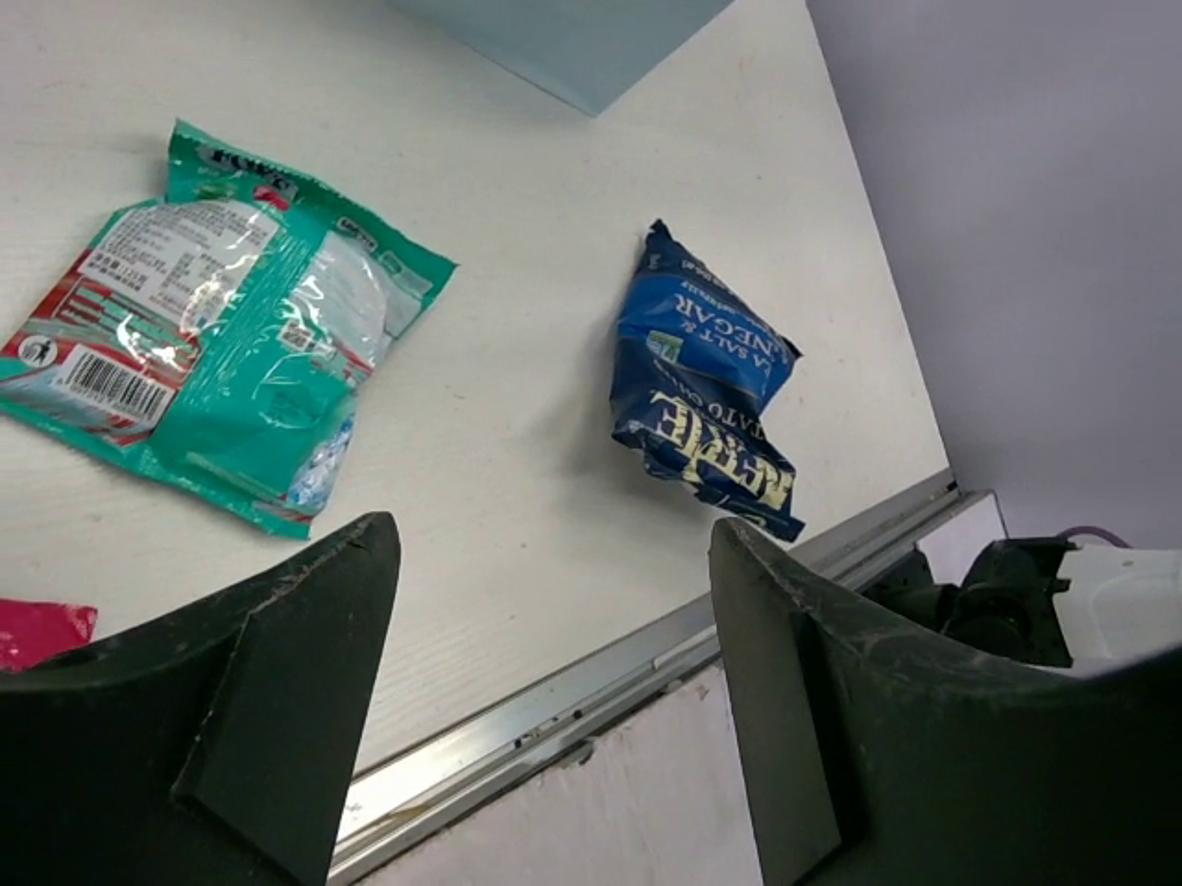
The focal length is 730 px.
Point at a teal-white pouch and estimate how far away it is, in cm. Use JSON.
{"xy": [213, 323], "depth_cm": 28.6}
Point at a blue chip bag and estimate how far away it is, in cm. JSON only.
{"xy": [702, 384], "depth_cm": 44.4}
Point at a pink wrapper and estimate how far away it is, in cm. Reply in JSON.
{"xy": [34, 632], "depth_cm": 24.8}
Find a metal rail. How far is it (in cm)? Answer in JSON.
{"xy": [554, 711], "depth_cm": 38.7}
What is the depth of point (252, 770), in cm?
8.5
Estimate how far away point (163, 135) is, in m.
0.316
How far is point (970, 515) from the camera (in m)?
0.743
